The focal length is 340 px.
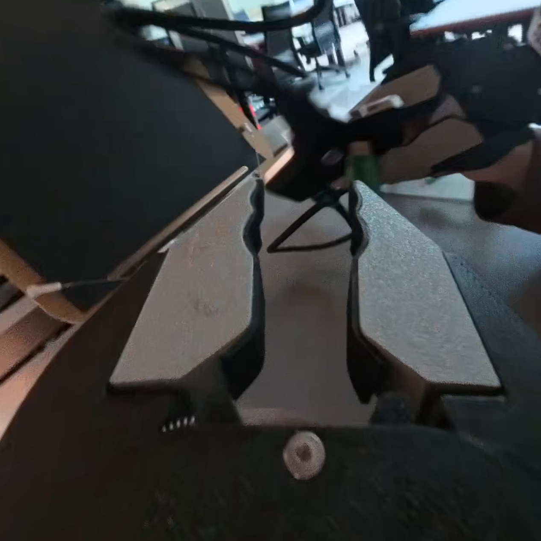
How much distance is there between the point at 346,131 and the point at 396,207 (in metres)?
0.293

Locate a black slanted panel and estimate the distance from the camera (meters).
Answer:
(31, 93), 0.369 meters

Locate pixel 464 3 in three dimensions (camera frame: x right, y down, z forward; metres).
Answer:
(1.008, -1.396, 1.479)

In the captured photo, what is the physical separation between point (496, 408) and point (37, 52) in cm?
52.5

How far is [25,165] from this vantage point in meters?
0.346

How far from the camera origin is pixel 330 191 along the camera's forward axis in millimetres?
237

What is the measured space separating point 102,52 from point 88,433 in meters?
0.494

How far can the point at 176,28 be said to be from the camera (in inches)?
7.02

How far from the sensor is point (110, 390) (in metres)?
0.070

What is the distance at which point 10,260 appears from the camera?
33.1 cm

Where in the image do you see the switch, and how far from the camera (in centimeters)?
(297, 156), 19.8 centimeters

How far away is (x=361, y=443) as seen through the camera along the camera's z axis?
0.055 meters

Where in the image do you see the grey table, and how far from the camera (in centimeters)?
[520,294], 29.9 centimeters

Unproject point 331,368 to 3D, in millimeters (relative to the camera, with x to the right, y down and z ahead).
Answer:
(58, 82, 323)

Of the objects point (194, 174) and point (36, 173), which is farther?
point (194, 174)

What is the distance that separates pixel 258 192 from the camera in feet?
0.393

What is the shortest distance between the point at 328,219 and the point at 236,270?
41.2 centimetres

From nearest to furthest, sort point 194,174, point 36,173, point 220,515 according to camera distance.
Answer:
point 220,515 < point 36,173 < point 194,174

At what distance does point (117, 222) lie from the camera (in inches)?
14.69

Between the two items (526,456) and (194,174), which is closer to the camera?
(526,456)
